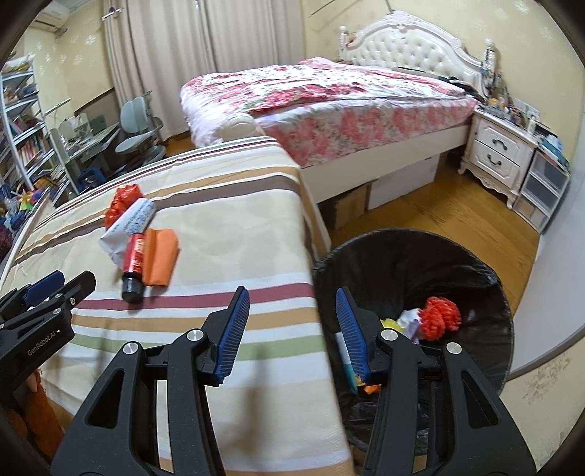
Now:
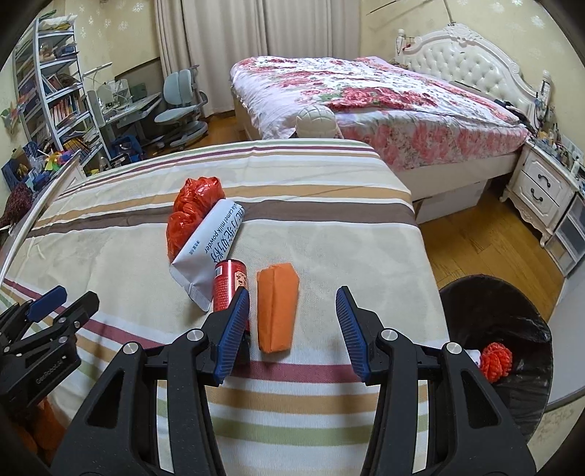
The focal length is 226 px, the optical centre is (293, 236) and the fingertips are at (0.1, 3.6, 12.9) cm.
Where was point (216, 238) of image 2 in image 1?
[131, 222]
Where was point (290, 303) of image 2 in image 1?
[168, 254]
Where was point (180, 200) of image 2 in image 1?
[112, 204]
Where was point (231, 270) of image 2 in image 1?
[136, 239]
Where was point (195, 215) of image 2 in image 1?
[119, 210]
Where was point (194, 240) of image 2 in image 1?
[116, 224]
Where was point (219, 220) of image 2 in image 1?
[135, 210]
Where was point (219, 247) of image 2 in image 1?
[133, 228]
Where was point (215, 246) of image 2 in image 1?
[130, 227]
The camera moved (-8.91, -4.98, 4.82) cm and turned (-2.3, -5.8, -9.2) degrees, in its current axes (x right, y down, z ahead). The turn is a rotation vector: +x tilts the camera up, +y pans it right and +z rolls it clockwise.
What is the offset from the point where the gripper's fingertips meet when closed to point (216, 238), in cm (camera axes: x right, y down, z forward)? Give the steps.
Match in image 1: (131, 222)
Lens distortion: too large to triangulate
Depth by eye ≈ 16.2 cm
Right of the camera ≈ -5.7 cm
Down from the camera ≈ 0.1 cm
From the fingertips = (right, down, depth) − fingertips = (-5.7, 0.1, 16.2) − (0.1, 3.6, 12.9) = (-5.8, -3.5, 3.3) cm
Between the fingers? no
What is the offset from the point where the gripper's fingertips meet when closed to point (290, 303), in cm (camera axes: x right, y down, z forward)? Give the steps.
Match in image 1: (168, 254)
Lens distortion: too large to triangulate
Depth by eye ≈ 13.3 cm
Right of the camera = (x − centre x) × depth ÷ focal length = (290 − 293) × 13.3 ÷ 226 = -0.2 cm
Down from the camera = (y − centre y) × depth ÷ focal length = (303 − 236) × 13.3 ÷ 226 = 3.9 cm
From the fingertips = (right, down, depth) − fingertips = (-0.2, 3.9, 13.3) − (0.1, 3.6, 12.9) = (-0.3, 0.3, 0.4) cm
Between the fingers? yes
